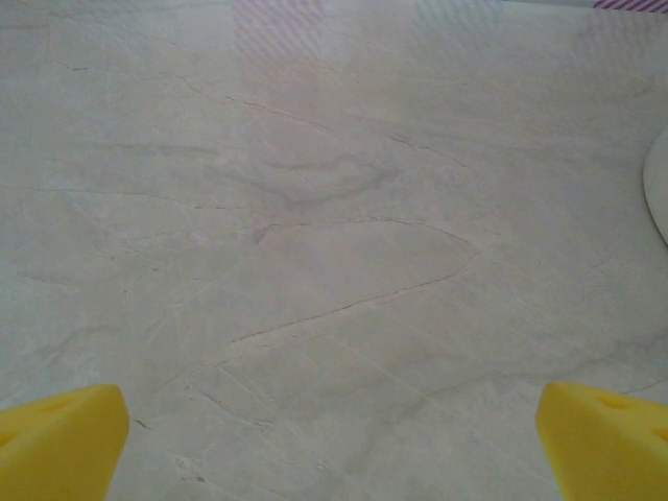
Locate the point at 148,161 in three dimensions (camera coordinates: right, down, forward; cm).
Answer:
(-9.2, -4.7, 21.0)

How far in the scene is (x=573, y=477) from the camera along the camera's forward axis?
0.081 m

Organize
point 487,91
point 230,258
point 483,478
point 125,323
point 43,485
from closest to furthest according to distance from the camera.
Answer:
point 43,485, point 483,478, point 125,323, point 230,258, point 487,91

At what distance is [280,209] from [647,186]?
20.2 centimetres

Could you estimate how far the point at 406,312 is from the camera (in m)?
0.168

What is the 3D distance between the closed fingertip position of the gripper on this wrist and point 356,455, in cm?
5.3

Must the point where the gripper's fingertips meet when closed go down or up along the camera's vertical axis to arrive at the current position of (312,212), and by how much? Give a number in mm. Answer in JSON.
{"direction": "up", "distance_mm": 54}

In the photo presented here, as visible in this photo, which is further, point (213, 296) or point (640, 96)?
point (640, 96)

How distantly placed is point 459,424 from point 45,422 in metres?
0.123

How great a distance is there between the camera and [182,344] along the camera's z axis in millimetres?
152

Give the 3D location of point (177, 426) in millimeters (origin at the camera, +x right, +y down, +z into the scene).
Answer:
(-50, 58, 135)

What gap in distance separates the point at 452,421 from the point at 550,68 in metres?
0.282

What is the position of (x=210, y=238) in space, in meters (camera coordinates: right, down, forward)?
(-0.053, -0.006, 0.183)

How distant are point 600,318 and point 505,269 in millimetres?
43

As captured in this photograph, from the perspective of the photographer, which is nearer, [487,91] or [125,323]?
[125,323]

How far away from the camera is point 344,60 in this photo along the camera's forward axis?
28.7cm

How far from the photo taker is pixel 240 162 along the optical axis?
0.704ft

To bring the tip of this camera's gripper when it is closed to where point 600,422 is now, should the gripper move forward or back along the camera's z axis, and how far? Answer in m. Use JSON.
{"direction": "back", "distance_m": 0.020}

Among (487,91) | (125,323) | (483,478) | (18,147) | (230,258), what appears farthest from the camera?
(487,91)

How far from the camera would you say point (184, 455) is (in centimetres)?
13.0

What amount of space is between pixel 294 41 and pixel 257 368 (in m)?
0.246

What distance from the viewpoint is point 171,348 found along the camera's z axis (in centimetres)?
15.1

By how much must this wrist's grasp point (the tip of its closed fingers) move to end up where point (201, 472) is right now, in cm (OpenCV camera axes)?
(-4.0, 3.4, 3.5)

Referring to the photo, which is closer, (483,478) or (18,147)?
(483,478)

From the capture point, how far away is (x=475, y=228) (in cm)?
20.0

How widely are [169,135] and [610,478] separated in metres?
0.229

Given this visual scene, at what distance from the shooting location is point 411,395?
0.485ft
